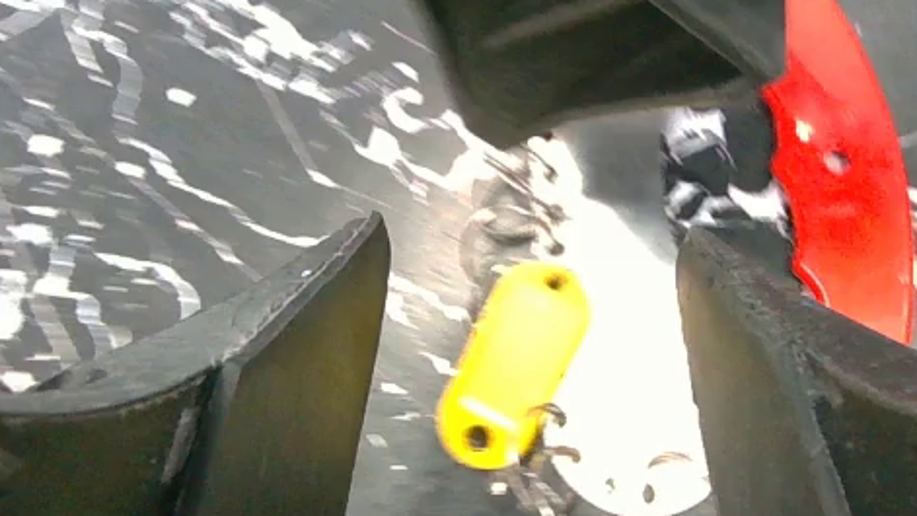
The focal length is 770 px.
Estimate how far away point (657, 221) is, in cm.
19.1
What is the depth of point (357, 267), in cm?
13.1
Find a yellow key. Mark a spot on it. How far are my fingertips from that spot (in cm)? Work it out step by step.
Where the fingertips would meet: at (527, 246), depth ≈ 14.9 cm
Yellow key: at (532, 328), depth ≈ 17.5 cm
Ahead = object depth − fingertip depth = 17.5 − 14.9 = 2.6 cm
Right of the fingertips ≈ 0.1 cm
Down from the fingertips ≈ 2.2 cm
Straight-line distance = √(ahead² + right² + down²) = √(2.6² + 0.1² + 2.2²) = 3.4 cm
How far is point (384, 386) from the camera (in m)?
0.190
